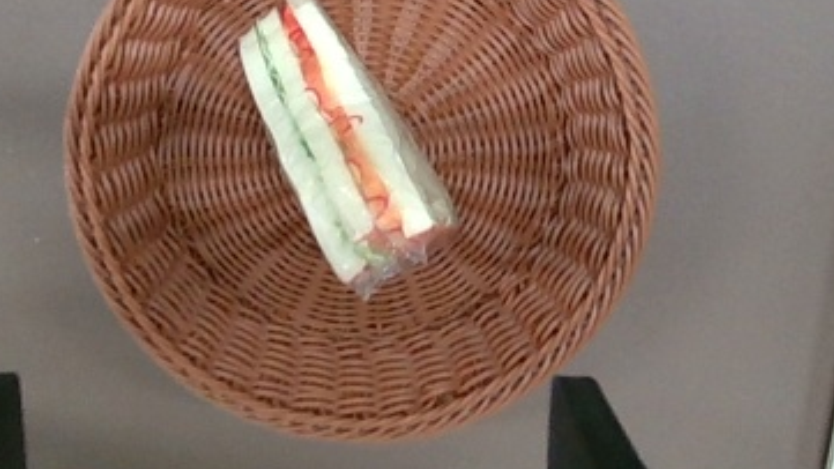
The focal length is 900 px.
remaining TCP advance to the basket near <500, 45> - 31.9 centimetres
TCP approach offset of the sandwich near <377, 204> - 21.3 centimetres
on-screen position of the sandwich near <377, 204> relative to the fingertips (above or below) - above
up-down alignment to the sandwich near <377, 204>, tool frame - 2.6 centimetres down
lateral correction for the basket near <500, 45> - right
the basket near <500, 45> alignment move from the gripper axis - 8.8 centimetres to the right, then 3.0 centimetres up
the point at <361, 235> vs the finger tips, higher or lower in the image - higher
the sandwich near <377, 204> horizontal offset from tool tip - 2.1 centimetres to the right
